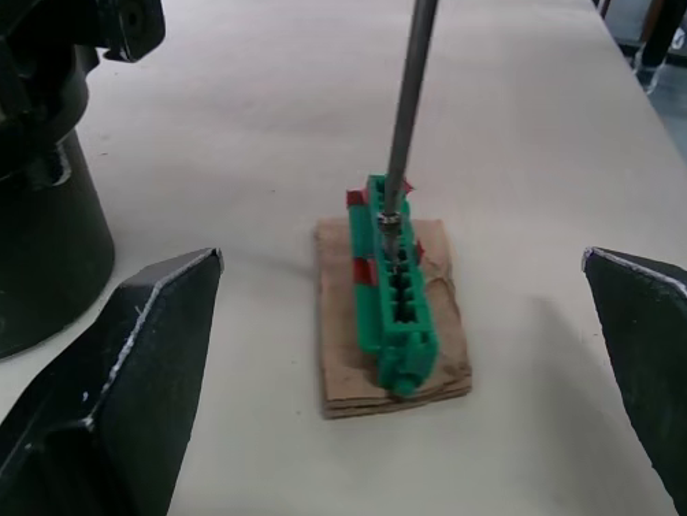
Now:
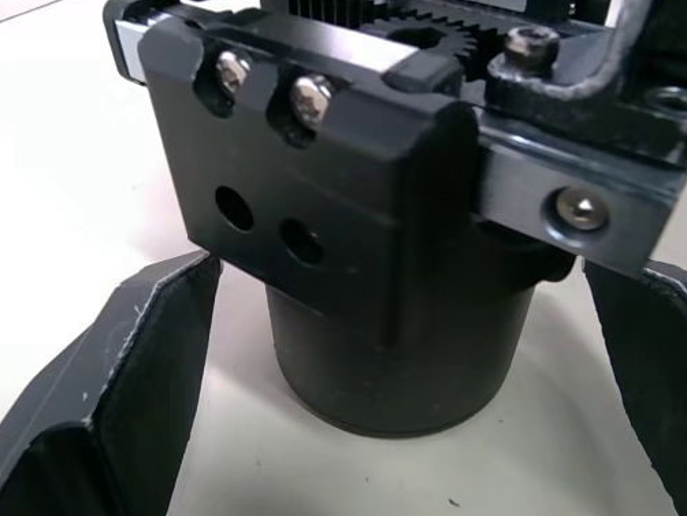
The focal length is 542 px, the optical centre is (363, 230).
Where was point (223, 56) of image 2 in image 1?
out of view
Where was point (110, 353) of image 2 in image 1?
on the gripper
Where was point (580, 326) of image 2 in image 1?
[171, 237]
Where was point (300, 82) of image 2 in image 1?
out of view
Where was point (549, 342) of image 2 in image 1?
[140, 256]
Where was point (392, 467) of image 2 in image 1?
out of view
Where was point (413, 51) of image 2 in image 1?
out of view
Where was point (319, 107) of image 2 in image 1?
out of view
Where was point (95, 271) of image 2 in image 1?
out of view
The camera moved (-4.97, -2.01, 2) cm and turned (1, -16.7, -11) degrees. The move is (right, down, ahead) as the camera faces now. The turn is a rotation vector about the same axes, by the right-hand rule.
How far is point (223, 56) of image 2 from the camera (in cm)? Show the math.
Match in image 1: out of view, so can't triangulate
Depth by eye ≈ 5.7 cm
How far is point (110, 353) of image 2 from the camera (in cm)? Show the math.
Match in image 1: it moves with the camera, so can't triangulate
Depth by eye ≈ 6.4 cm
